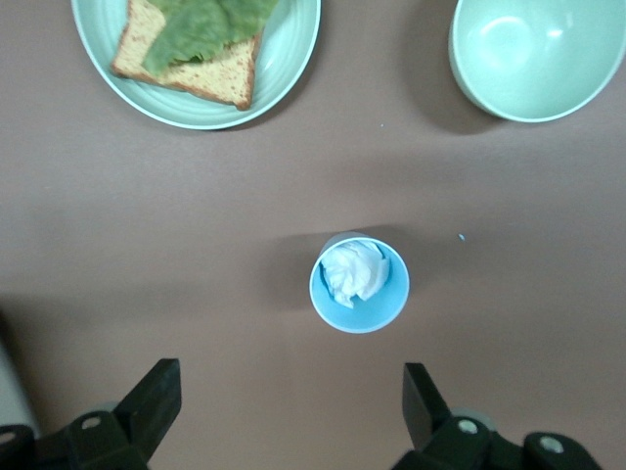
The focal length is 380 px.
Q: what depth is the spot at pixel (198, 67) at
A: 309 mm
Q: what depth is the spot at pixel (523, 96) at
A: 329 mm
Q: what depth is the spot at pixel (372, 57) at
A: 337 mm
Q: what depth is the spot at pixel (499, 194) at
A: 365 mm
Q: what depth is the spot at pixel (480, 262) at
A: 379 mm
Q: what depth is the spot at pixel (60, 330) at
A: 383 mm
